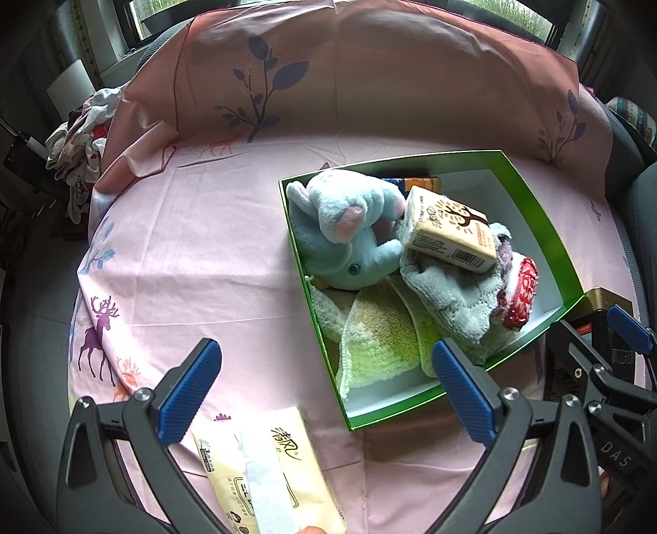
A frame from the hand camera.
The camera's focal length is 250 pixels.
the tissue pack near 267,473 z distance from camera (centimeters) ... 12
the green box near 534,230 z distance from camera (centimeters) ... 22
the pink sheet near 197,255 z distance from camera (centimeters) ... 25
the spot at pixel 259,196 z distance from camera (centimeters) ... 29
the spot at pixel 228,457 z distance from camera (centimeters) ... 14
